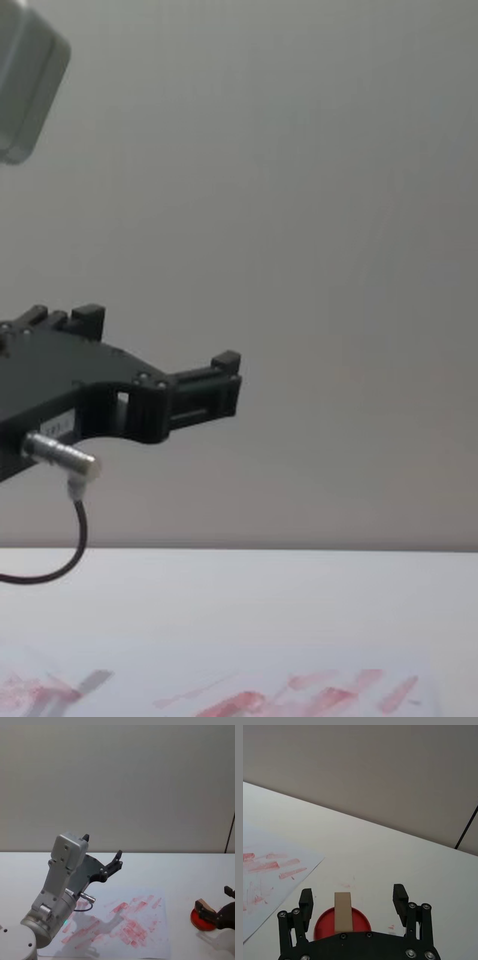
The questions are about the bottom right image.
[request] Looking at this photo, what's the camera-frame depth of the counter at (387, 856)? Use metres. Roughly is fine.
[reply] 0.35 m
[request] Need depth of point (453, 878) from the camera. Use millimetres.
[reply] 334 mm
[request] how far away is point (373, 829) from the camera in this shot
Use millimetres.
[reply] 413 mm
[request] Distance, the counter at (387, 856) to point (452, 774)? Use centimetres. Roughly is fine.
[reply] 19 cm
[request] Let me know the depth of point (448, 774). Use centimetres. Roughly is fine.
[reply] 35 cm
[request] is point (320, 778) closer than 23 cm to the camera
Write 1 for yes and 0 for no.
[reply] 0
